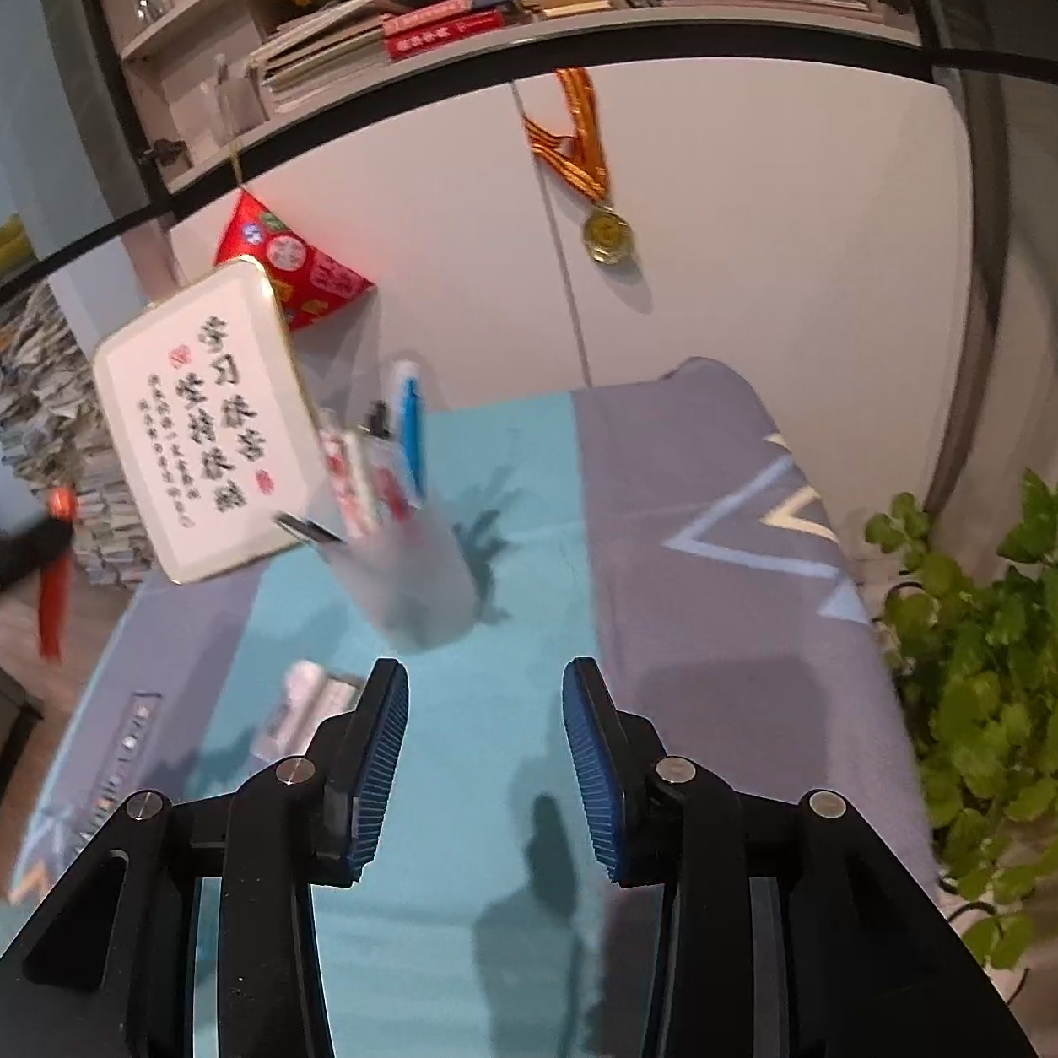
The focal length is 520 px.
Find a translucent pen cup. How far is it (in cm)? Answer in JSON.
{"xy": [405, 572], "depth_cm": 25.9}
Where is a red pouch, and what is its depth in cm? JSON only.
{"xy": [311, 283], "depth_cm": 52.2}
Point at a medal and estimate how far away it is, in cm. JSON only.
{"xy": [578, 157], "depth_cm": 43.0}
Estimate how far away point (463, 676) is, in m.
0.281
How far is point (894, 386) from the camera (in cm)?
51.4
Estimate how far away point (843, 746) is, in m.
0.186
